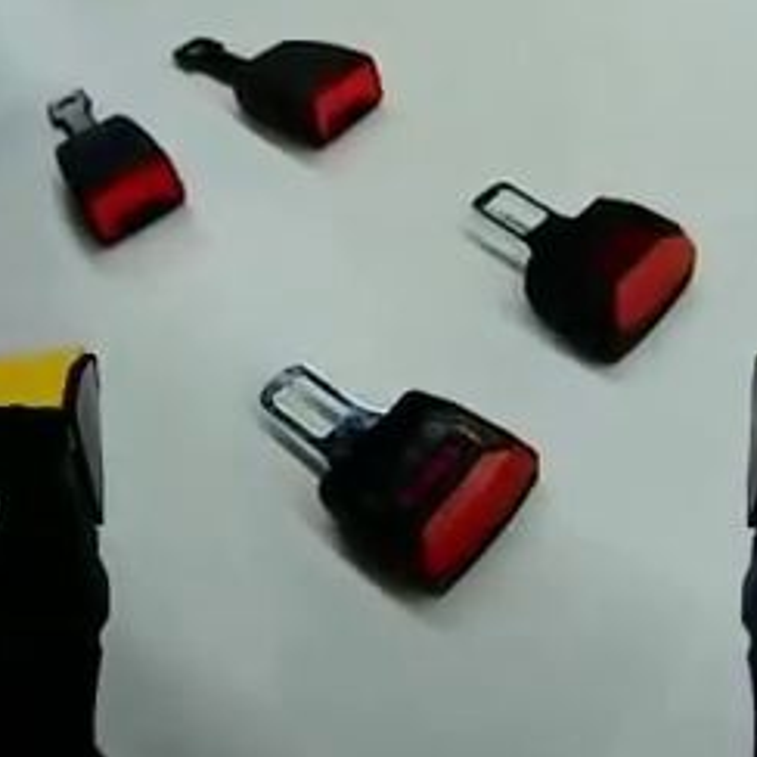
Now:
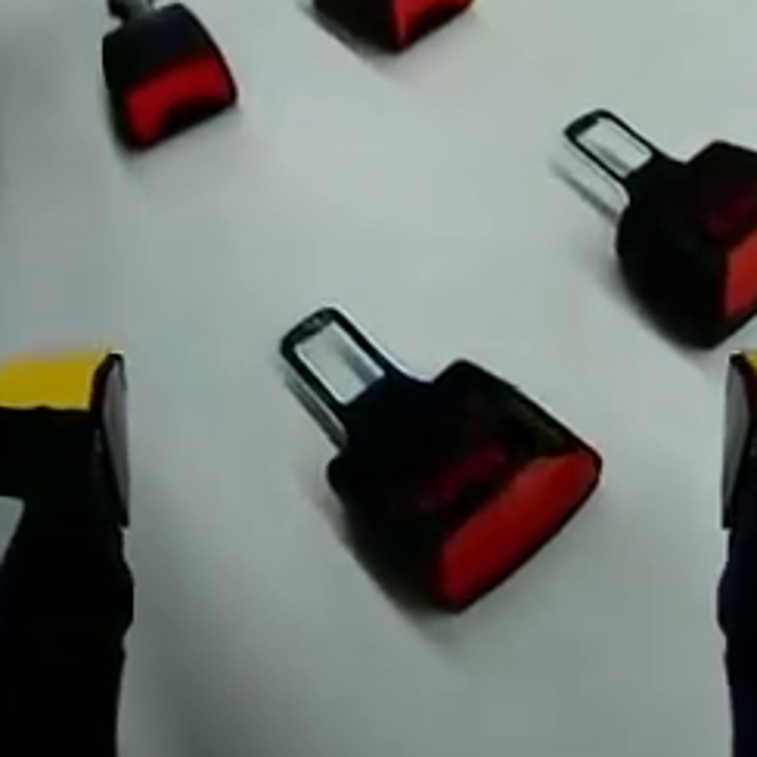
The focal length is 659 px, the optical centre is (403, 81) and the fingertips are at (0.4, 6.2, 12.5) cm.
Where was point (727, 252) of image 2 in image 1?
[616, 284]
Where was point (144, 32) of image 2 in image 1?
[92, 142]
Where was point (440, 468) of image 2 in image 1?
[411, 473]
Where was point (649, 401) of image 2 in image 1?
[569, 408]
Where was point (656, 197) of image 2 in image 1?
[553, 248]
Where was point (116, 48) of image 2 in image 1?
[68, 158]
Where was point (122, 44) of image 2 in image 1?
[74, 155]
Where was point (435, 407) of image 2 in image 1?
[397, 429]
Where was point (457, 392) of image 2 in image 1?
[412, 414]
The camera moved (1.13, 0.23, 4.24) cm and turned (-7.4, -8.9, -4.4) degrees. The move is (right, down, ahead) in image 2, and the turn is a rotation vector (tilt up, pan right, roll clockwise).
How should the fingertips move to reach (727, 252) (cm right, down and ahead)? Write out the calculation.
Same point in image 1: (616, 284)
Lens distortion: significant, but it mostly cancels in the depth
Corrected for the turn = (616, 284) rotated by (7.4, 8.9, 4.4) degrees = (713, 223)
Parallax in y = 223 - 252 = -29 px
Pixels from centre = 223 - 81 = 142 px
Depth = (focal length * move down - pixels from centre * move ahead) / parallax = (659 * 0.23 - 142 * 4.24) / (-29) = (151.57 - 602.08) / (-29) = -450.51 / (-29) = 15.5 cm
Right of the camera: about 8.6 cm
Down from the camera: about 4.5 cm
From the fingertips = (right, down, depth) - fingertips = (8.6, 4.5, 15.5) - (0.4, 6.2, 12.5) = (8.2, -1.7, 3.0) cm
Would closing now pinch that exact spot? no
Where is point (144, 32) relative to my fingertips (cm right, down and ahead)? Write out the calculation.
Same point in image 1: (92, 142)
Lens distortion: too large to triangulate
Depth by eye: about 27.6 cm
Right of the camera: about -11.5 cm
Down from the camera: about -2.2 cm
From the fingertips = (right, down, depth) - fingertips = (-11.5, -2.2, 27.6) - (0.4, 6.2, 12.5) = (-11.9, -8.4, 15.1) cm
Would closing now pinch that exact spot? no
